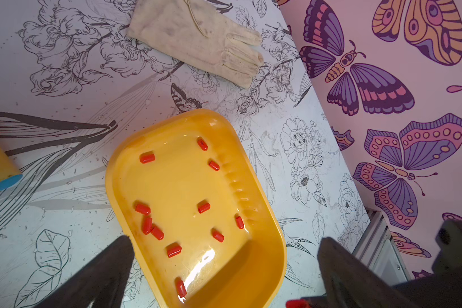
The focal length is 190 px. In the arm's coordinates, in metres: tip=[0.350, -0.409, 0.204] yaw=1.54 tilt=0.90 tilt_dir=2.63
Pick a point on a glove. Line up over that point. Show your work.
Glove: pixel (176, 23)
Going straight down, the gripper lands at: (153, 219)
Gap right in the image ≈ 0.004 m
Gap up in the image ≈ 0.297 m
Image right, in the arm's axes = (cos(yaw), sin(yaw)) = (cos(1.54), sin(1.54)) = (0.031, 1.000)
Image up, in the arm's axes = (-sin(yaw), cos(yaw)) = (-1.000, 0.031)
Move = gap right × image right + gap up × image up = 0.004 × (0.031, 1.000) + 0.297 × (-1.000, 0.031) = (-0.297, 0.013) m
New position = tip + move = (0.350, -0.409) + (-0.297, 0.013) = (0.053, -0.396) m
Distance to move = √((-0.297)² + 0.013²) = 0.297 m
Already lined up (within 0.02 m)? 0.297 ≥ 0.02, so no
